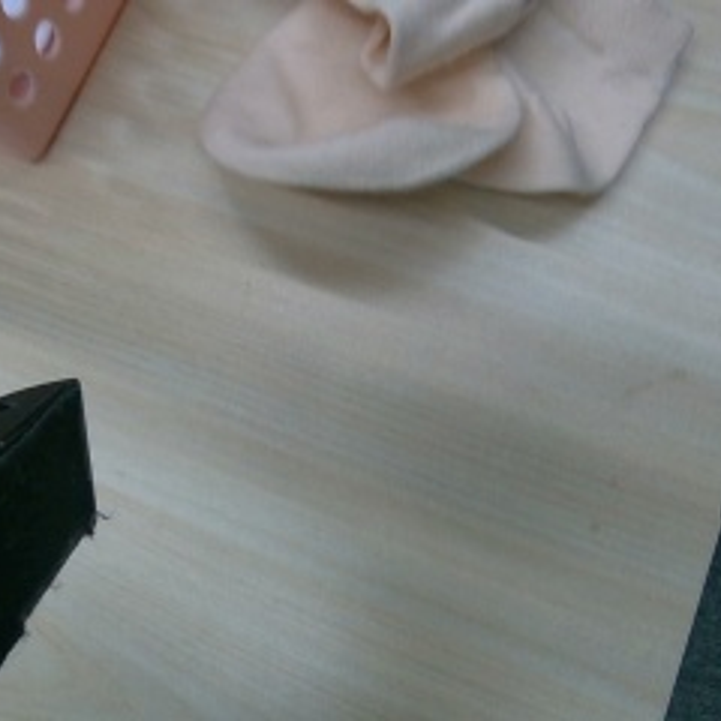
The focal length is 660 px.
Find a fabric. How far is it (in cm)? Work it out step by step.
Location: (554, 70)
Edge pixels: (214, 96), (659, 96)
Size in pixels = 659 - 214 = 445 px
Actual size ≈ 11.8 cm
Distance = focal length × actual size / size in pixels = 660 × 11.8 / 445 = 17.5 cm
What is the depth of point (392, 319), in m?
0.174
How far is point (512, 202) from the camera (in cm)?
17.6
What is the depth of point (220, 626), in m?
0.165
